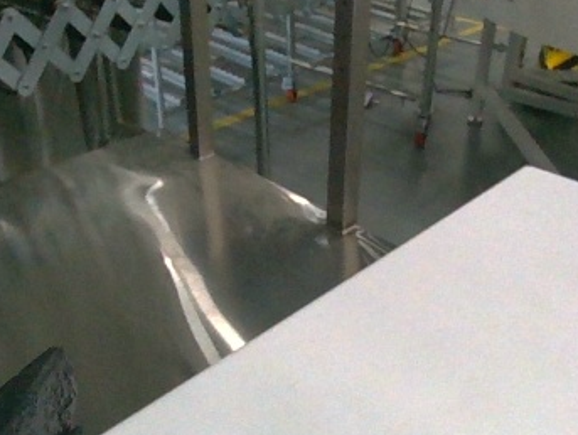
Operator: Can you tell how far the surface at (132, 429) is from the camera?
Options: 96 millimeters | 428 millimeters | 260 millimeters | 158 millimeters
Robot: 428 millimeters
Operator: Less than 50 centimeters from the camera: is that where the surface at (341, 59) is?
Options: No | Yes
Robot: No
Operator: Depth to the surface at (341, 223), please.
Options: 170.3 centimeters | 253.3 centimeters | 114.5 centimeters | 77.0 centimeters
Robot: 114.5 centimeters
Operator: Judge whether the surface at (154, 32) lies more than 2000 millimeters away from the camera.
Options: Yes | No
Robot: No
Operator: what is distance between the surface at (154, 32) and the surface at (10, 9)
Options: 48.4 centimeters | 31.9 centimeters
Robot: 31.9 centimeters
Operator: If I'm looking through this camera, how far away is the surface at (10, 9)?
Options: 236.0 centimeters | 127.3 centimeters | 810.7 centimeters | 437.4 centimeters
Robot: 127.3 centimeters
